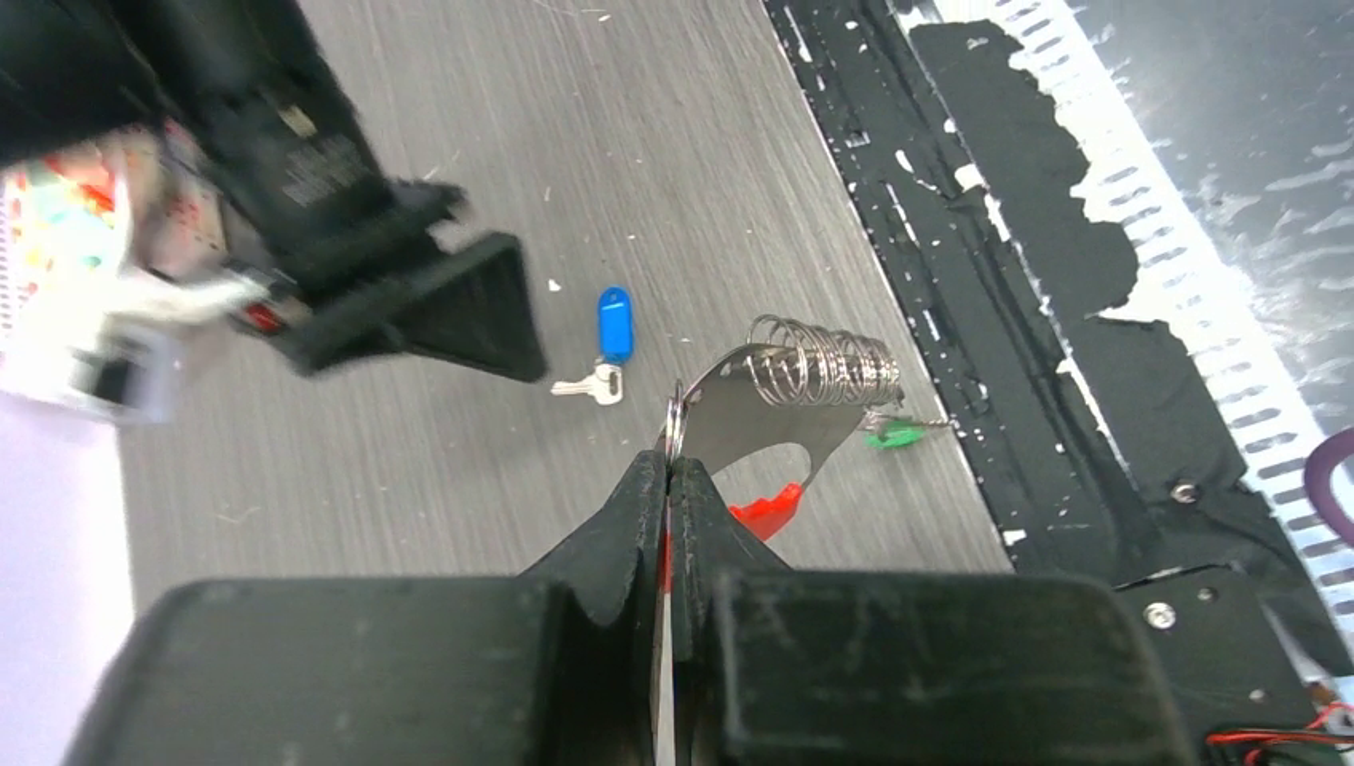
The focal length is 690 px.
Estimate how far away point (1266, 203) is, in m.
0.289
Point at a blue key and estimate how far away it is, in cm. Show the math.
Pixel: (613, 304)
Opposite edges: (616, 286), (616, 364)
Size in pixels = 364 − 286 = 78 px
True size ≈ 4.9 cm
Depth = focal length × true size ÷ size in pixels = 690 × 4.9 ÷ 78 = 43.3 cm
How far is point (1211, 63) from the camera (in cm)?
30.4
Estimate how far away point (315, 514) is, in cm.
52.6
